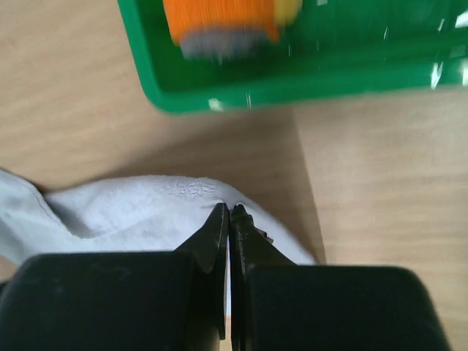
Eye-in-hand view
so is the orange towel @ <189, 16> left of the tool tip or what
Yes or no?
Yes

I'm aiming for the green plastic tray @ <345, 47>: left or right from here?
Right

I need the approach-axis distance from the fingertips to the orange towel @ <189, 16>. [millimetres]
60 mm

